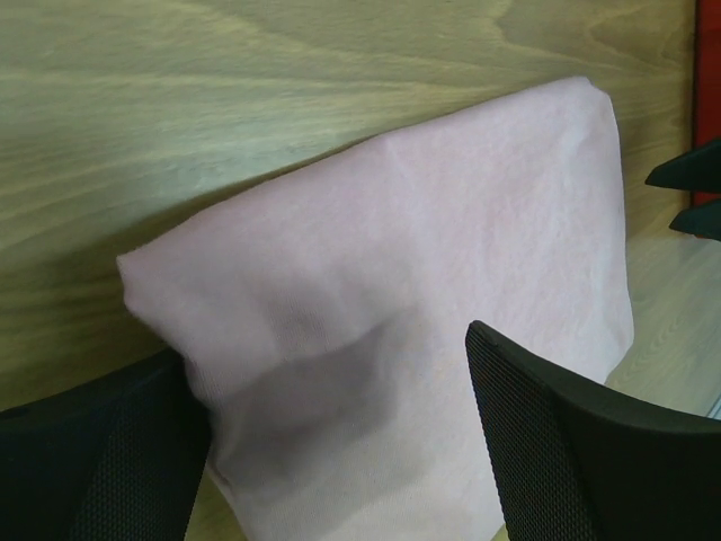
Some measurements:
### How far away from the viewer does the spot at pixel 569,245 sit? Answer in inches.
9.7 in

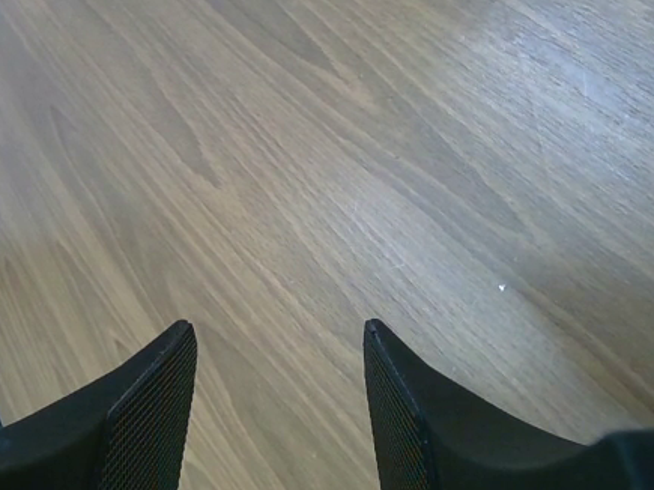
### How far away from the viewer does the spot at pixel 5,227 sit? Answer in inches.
18.3 in

